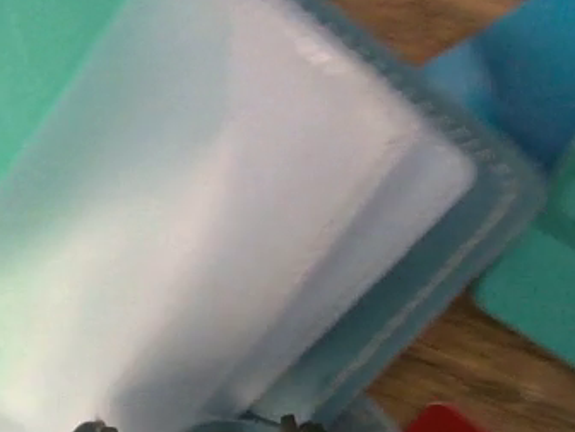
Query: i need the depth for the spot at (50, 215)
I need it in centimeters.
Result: 9.9 cm
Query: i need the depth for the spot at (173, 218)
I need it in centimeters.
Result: 9.9 cm
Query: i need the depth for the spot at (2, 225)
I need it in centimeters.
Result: 9.8 cm
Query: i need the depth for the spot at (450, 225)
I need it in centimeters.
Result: 9.8 cm
